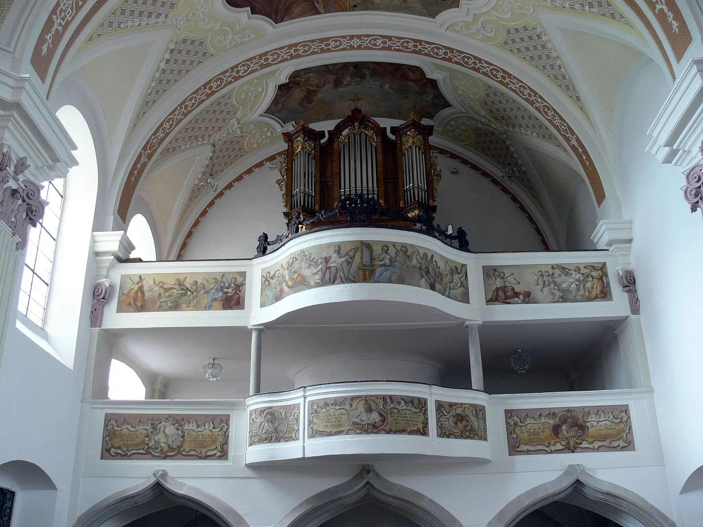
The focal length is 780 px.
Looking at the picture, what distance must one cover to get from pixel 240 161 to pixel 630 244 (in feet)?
27.7

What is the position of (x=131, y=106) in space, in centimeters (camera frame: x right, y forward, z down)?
(-389, 1392, -278)

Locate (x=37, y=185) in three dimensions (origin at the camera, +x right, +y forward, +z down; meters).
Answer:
(-4.19, 10.47, -1.04)

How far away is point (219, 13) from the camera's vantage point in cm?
1366

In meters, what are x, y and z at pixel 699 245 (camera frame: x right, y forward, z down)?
(4.85, 10.93, -0.25)

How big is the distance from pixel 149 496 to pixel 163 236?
6070 mm

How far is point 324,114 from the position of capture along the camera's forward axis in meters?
17.2

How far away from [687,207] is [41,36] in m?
9.26

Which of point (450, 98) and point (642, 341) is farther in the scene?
point (450, 98)

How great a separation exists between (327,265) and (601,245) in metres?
4.95

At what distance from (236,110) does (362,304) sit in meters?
5.63

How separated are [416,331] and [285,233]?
300 centimetres

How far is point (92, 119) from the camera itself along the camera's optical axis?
13.3m

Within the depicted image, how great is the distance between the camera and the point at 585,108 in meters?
14.1

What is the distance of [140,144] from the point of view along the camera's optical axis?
1445cm

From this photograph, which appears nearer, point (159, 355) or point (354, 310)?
point (354, 310)

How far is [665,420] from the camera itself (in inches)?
481

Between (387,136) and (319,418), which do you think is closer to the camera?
(319,418)

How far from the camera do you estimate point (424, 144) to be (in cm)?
1530

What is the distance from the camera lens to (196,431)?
41.5 ft

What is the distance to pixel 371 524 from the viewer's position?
14703 millimetres
